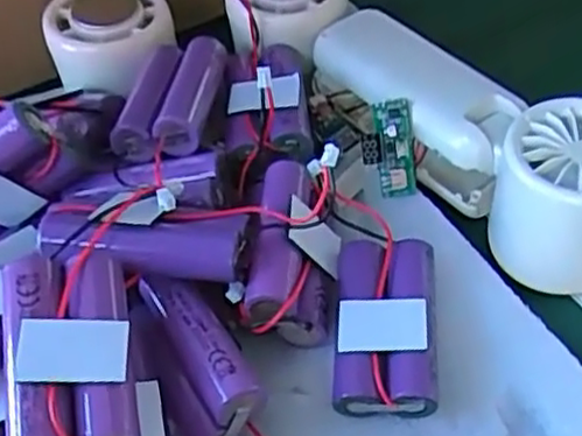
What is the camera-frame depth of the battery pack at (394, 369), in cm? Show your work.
Edge pixels: (399, 240), (399, 416)
True span parallel to the image plane ≈ 6.4 cm
Span in pixels = 416 − 240 = 176 px
Focal length ≈ 760 px
Depth = focal length × true span / span in pixels = 760 × 6.4 / 176 = 27.6 cm
